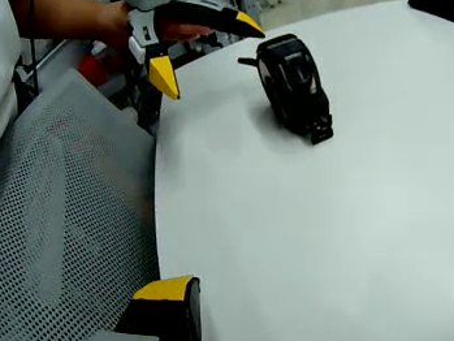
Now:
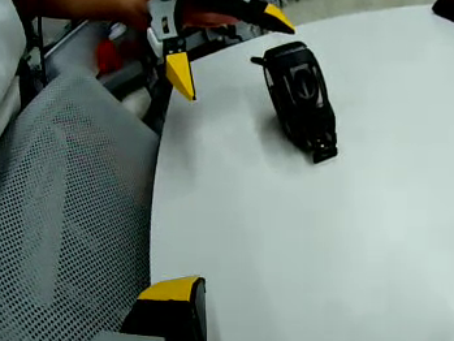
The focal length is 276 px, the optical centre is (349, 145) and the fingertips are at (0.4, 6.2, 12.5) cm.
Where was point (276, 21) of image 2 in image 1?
[249, 28]
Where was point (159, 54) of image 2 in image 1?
[142, 60]
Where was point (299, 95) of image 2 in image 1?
[295, 80]
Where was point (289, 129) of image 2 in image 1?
[285, 115]
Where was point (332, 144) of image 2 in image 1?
[328, 125]
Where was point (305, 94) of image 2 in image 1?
[300, 79]
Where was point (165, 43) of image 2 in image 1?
[148, 49]
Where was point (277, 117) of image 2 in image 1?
[272, 107]
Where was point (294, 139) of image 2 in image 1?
[290, 126]
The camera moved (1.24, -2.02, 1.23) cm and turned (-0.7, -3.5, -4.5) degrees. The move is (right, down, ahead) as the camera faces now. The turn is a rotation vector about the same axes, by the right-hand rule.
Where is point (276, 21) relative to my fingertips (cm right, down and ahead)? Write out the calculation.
In image 1: (249, 28)
Lens distortion: too large to triangulate
Estimated depth ≈ 27.7 cm
Right of the camera ≈ -8.1 cm
Down from the camera ≈ -13.8 cm
Offset = (right, down, depth) - fingertips = (-8.1, -13.8, 27.7) - (0.4, 6.2, 12.5) = (-8.5, -20.0, 15.2) cm
Between the fingers? no
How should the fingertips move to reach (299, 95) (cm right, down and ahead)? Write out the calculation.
In image 1: (295, 80)
Lens distortion: small
Without the rotation = (295, 80) rotated by (0.7, 3.5, 4.5) degrees = (318, 74)
Shift in y = 74 - 95 = -21 px
Pixels from centre = 74 - 145 = -71 px
Depth = (focal length * move down - pixels from centre * move ahead) / shift = (276 * (-2.02) - (-71) * 1.23) / (-21) = (-557.52 - (-87.33)) / (-21) = -470.19 / (-21) = 22.4 cm
Right of the camera = (x - centre x) * depth / focal length = (299 - 349) * 22.4 / 276 = -4.1 cm
Down from the camera = (y - centre y) * depth / focal length = (95 - 145) * 22.4 / 276 = -4.1 cm
Offset = (right, down, depth) - fingertips = (-4.1, -4.1, 22.4) - (0.4, 6.2, 12.5) = (-4.5, -10.3, 9.9) cm
Between the fingers? no
